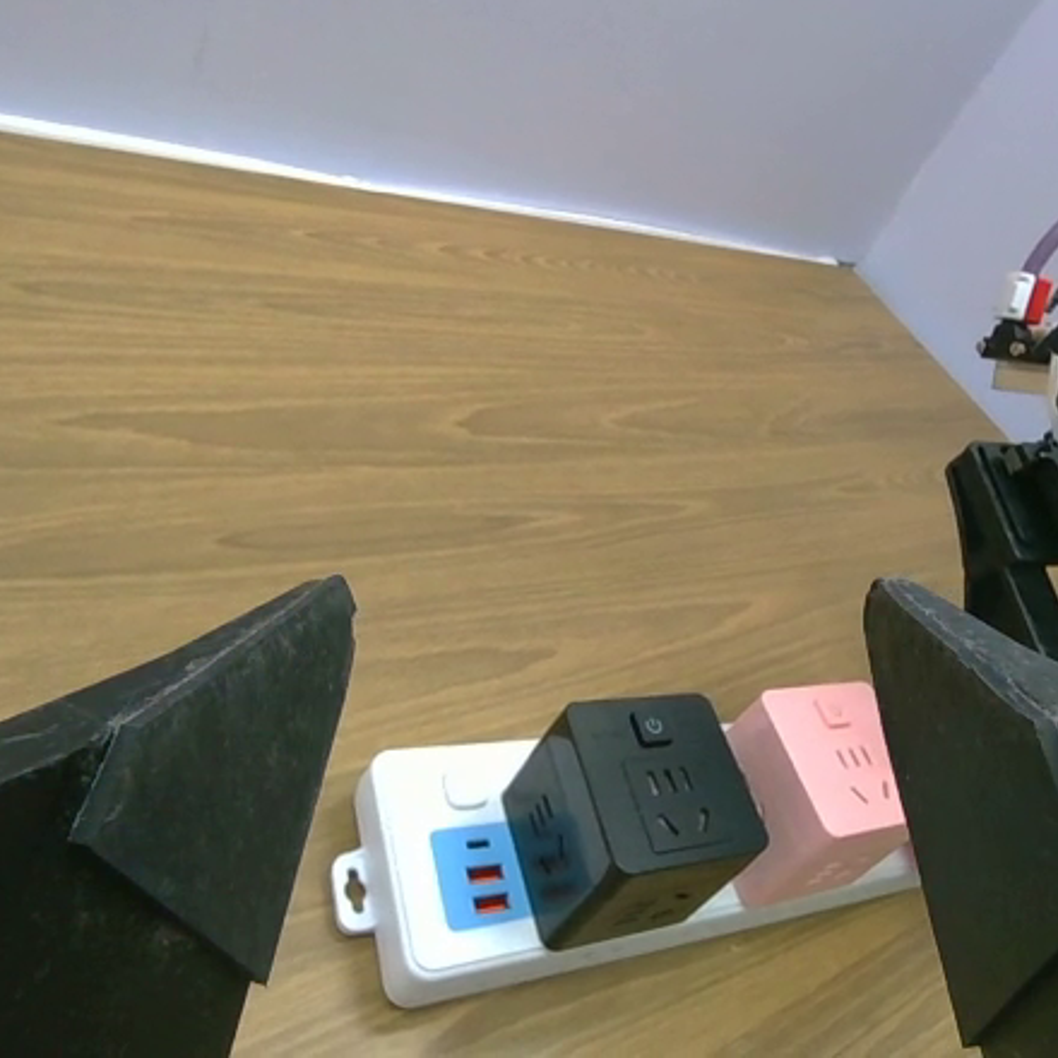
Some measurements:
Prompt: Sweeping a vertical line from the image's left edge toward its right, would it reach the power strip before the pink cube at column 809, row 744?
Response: yes

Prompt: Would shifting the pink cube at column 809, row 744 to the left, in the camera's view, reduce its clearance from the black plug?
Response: yes

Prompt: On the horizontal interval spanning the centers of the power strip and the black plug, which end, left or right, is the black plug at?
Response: right

